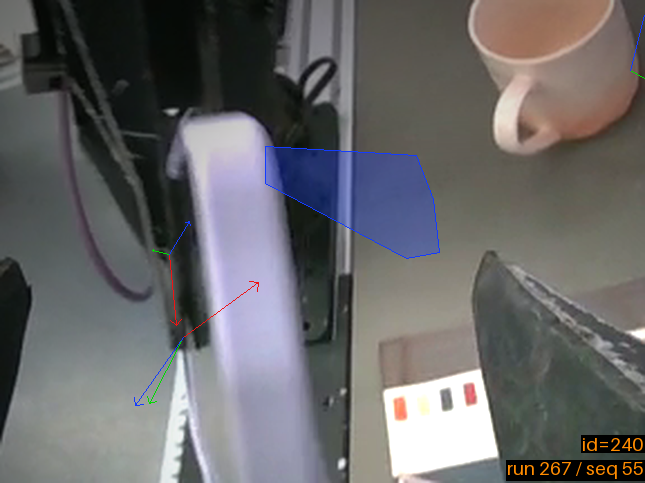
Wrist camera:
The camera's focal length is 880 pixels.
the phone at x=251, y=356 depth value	12.4 cm
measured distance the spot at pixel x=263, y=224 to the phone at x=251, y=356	1.9 cm
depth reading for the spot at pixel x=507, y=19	54.8 cm
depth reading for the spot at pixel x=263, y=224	12.6 cm
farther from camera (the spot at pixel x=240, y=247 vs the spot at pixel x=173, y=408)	the spot at pixel x=173, y=408
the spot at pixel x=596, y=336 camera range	11.1 cm
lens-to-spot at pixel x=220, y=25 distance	20.1 cm
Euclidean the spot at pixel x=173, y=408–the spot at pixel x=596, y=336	51.3 cm
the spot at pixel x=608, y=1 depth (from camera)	51.4 cm
